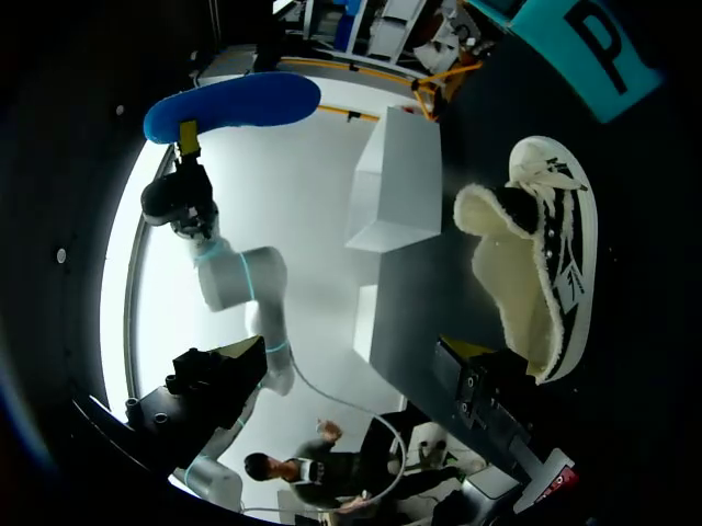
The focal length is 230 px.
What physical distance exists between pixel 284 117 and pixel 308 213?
1447 millimetres

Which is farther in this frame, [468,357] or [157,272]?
[157,272]

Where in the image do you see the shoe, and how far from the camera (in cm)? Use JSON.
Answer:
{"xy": [540, 258], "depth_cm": 12.3}

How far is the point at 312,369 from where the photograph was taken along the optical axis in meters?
1.567

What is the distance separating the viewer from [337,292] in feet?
5.448

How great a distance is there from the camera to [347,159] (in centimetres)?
178.0

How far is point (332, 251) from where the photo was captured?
1.685m

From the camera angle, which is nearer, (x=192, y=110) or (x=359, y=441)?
(x=192, y=110)

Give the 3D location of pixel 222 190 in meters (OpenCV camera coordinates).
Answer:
(-1.032, -0.554, 1.585)

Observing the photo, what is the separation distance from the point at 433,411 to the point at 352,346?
1.351 m

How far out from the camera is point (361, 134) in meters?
1.831

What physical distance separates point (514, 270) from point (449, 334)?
0.703 ft

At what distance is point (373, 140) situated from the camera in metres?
0.596

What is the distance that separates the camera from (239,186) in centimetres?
161.3

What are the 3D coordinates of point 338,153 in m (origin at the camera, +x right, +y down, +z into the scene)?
(-0.112, -0.870, 1.774)

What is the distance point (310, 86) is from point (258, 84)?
0.076 metres

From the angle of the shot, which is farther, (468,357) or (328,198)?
(328,198)

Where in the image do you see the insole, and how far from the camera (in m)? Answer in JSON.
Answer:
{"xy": [233, 104], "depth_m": 0.198}

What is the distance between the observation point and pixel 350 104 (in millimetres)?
1860
